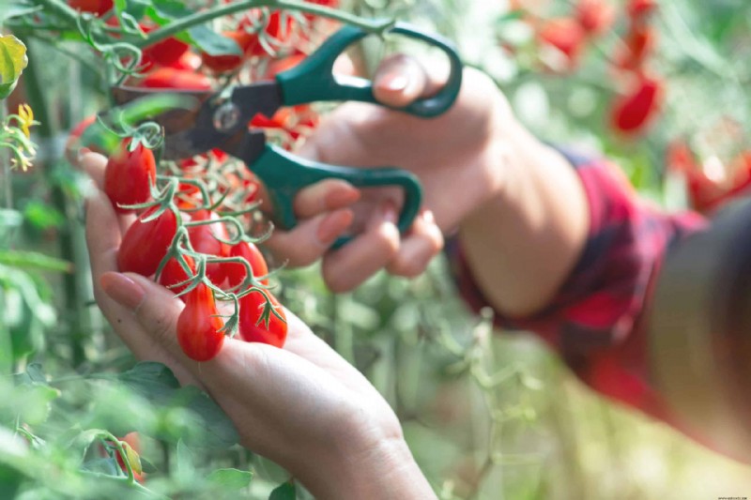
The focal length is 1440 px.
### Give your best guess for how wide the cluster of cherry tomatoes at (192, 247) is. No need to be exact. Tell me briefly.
Best guess: 78 millimeters.

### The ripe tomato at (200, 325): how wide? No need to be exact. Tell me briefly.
Close to 22 millimeters.

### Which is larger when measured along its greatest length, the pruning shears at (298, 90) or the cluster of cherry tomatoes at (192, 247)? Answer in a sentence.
I'd go with the pruning shears.

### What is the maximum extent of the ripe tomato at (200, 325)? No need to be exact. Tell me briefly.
37 millimeters end to end.

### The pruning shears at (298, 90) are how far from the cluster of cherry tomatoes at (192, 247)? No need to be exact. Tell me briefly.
About 172 millimeters.

